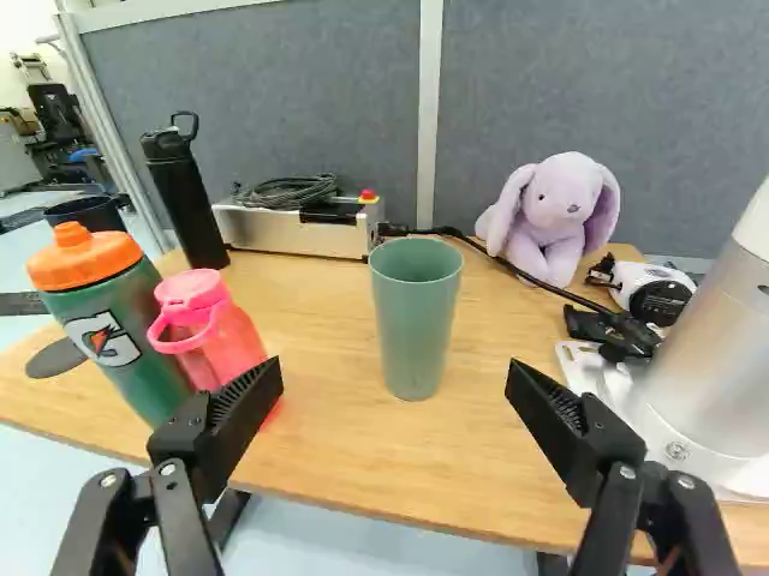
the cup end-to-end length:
0.173 meters
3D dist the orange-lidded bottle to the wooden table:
0.195 meters
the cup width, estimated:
0.068 meters
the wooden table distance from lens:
0.303 meters
